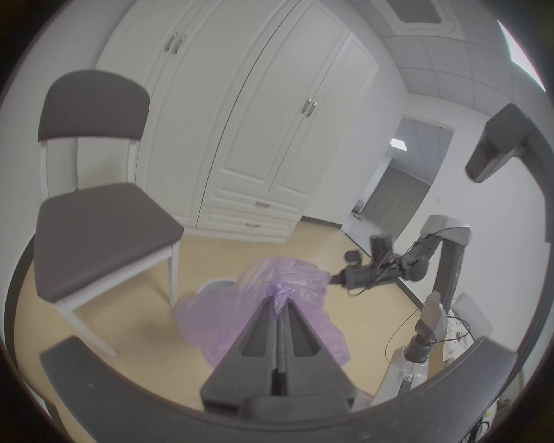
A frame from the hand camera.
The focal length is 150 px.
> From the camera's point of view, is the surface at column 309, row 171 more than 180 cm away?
no
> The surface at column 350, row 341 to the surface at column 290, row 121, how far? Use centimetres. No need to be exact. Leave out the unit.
139
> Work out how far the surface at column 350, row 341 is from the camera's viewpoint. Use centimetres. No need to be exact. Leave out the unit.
71
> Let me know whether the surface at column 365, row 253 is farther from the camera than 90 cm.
yes
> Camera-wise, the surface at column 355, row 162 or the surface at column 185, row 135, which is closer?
surface at column 185, row 135
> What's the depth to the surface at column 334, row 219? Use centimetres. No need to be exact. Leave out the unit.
248
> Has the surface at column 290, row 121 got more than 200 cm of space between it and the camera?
no
